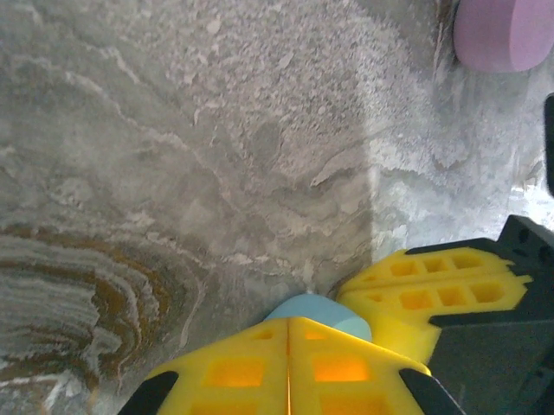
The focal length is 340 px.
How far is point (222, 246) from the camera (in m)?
0.097
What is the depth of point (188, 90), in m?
0.079
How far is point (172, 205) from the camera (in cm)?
8.4
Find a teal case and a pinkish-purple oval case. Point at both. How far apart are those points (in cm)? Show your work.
Teal case: pixel (316, 311), depth ≈ 10.9 cm
Pinkish-purple oval case: pixel (506, 35), depth ≈ 12.7 cm
Difference in the image plane ≈ 12.4 cm
Depth difference = 12.7 - 10.9 = 1.8 cm
Total distance = sqrt(difference in the image plane^2 + depth difference^2) = sqrt(12.4^2 + 1.8^2) = 12.5 cm
